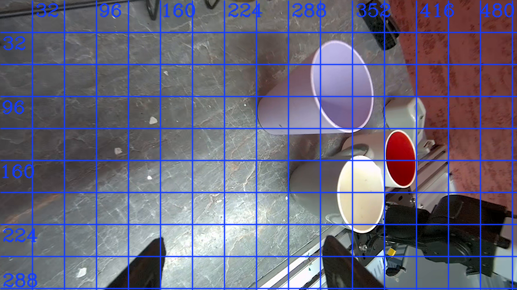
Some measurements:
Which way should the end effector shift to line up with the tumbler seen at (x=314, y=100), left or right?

Right, as far as I can tell.

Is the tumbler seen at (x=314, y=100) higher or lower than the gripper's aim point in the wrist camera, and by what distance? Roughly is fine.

37 mm up in the tool frame.

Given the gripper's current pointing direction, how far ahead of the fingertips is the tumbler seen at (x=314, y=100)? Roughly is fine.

109 mm.

